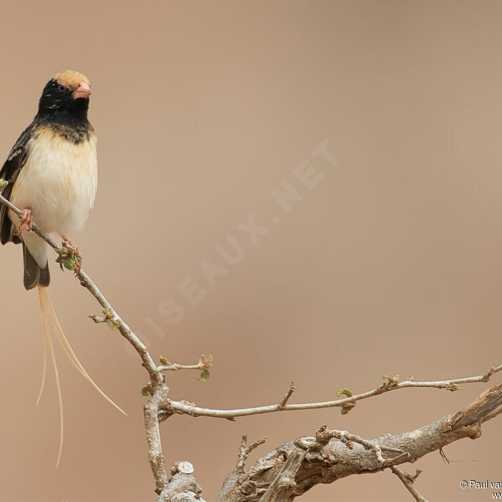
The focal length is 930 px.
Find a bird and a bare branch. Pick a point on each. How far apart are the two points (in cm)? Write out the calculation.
Bird: at (51, 198), depth ≈ 49.9 cm
Bare branch: at (346, 399), depth ≈ 40.8 cm
Offset in the image plane ≈ 17.4 cm
Depth offset = 49.9 - 40.8 = 9.1 cm
Total distance = sqrt(offset in the image plane^2 + depth offset^2) = sqrt(17.4^2 + 9.1^2) = 19.6 cm
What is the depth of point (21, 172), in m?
0.502
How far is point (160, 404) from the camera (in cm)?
44.3
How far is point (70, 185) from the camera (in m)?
0.501
